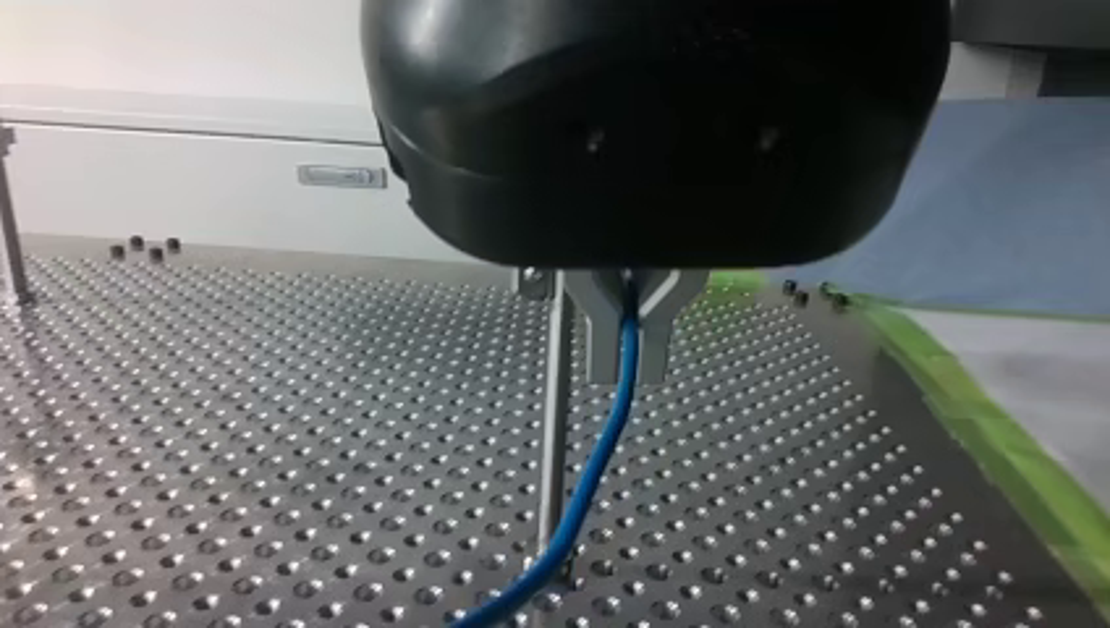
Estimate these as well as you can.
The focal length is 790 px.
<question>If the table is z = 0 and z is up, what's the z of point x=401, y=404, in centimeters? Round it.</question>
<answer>0</answer>
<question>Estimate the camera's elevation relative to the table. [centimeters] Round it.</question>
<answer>18</answer>
